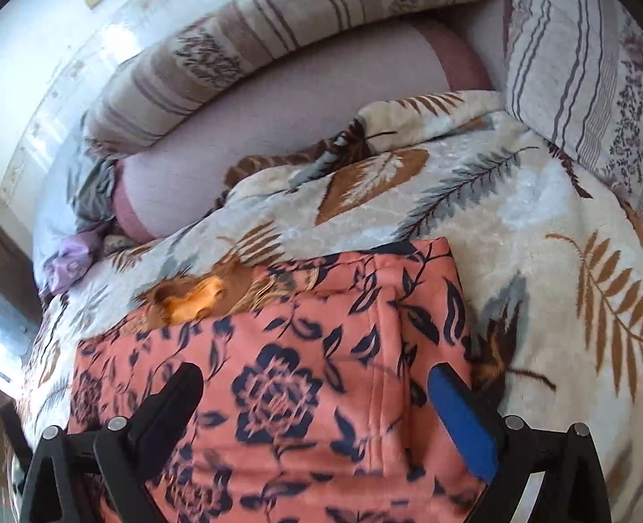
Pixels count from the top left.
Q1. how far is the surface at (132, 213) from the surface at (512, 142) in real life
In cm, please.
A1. about 66.4 cm

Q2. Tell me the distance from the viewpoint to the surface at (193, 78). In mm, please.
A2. about 295 mm

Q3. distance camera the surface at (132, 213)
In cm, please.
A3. about 47.0 cm

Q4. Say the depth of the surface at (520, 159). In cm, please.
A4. about 24.5 cm

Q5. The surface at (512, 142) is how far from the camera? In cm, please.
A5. about 27.0 cm

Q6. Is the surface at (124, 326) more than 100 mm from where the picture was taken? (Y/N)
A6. Y

